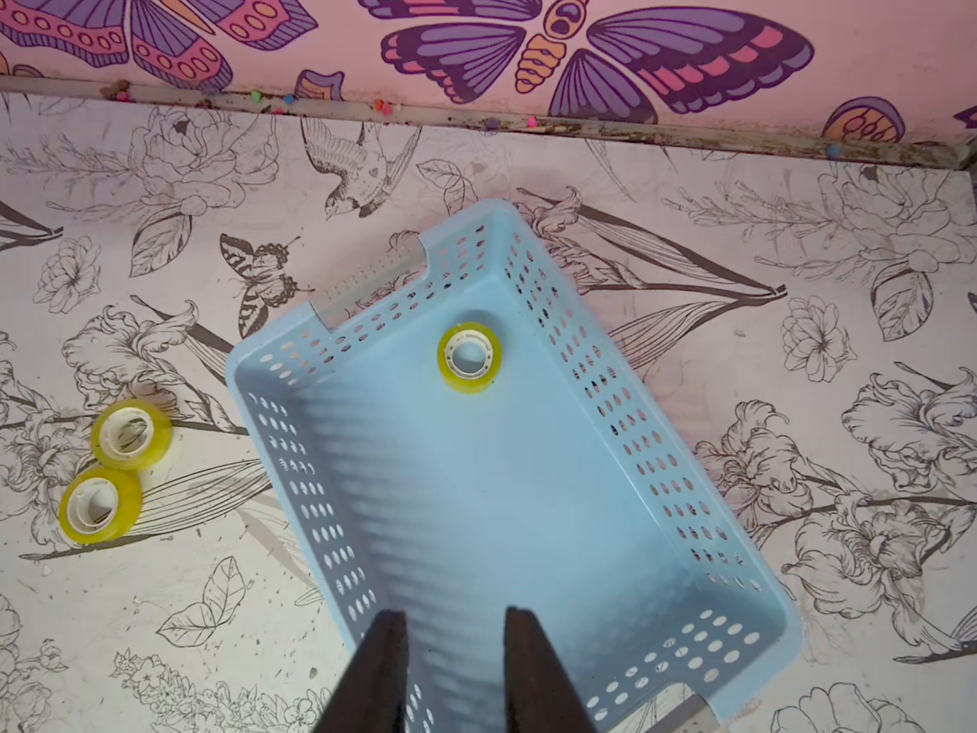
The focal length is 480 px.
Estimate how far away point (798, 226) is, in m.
0.396
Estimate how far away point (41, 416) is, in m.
0.374
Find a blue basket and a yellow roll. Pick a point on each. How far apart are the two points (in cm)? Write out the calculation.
Blue basket: pixel (533, 495), depth ≈ 34.8 cm
Yellow roll: pixel (104, 498), depth ≈ 35.6 cm
Difference in the image plane ≈ 31.9 cm
Depth difference = 35.6 - 34.8 = 0.8 cm
Distance = sqrt(difference in the image plane^2 + depth difference^2) = sqrt(31.9^2 + 0.8^2) = 31.9 cm
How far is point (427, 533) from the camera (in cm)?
34.3
